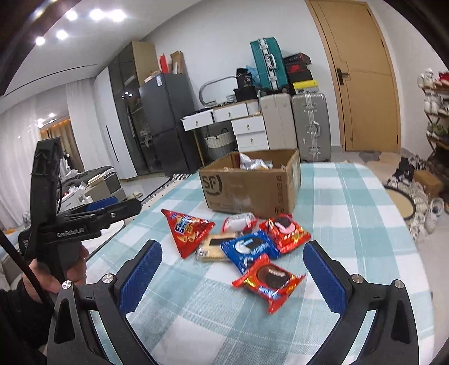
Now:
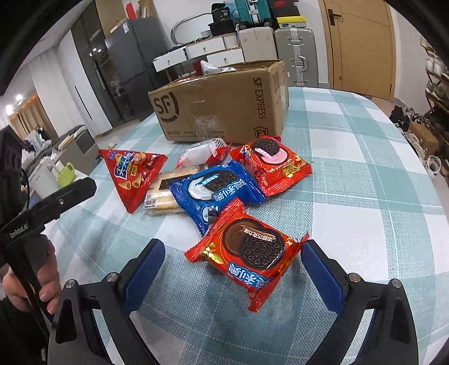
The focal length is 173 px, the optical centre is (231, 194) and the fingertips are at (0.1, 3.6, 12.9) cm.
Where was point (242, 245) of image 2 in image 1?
[267, 277]
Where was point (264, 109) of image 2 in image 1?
[282, 196]
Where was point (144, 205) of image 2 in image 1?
[198, 254]
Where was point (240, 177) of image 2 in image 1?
[265, 241]
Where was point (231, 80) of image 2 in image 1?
[261, 175]
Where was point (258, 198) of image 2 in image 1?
[276, 254]
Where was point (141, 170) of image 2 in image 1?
[196, 230]
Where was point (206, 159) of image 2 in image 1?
[243, 228]
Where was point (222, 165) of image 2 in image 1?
[254, 233]
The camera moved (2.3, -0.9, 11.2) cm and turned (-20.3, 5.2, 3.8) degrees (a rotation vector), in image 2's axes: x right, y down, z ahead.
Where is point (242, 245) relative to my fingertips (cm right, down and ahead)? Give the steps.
Match in image 1: (267, 277)
Lens distortion: too large to triangulate
Depth by eye ≈ 11.5 cm
Right of the camera ≈ 0.8 cm
Down from the camera ≈ 3.6 cm
From the fingertips = (right, down, depth) - fingertips = (0.8, 3.6, 11.5) - (0.1, 3.6, 12.9) = (0.7, 0.0, -1.4) cm
If I closed now, would that point be between the fingertips? yes
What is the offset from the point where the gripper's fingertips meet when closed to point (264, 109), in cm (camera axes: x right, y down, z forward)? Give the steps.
Match in image 1: (282, 196)
Lens distortion: too large to triangulate
Depth by eye ≈ 18.6 cm
Right of the camera ≈ 3.9 cm
Down from the camera ≈ -10.1 cm
From the fingertips = (right, down, depth) - fingertips = (3.9, -10.1, 18.6) - (0.1, 3.6, 12.9) = (3.8, -13.7, 5.7) cm
If I closed now, would that point be between the fingertips? no
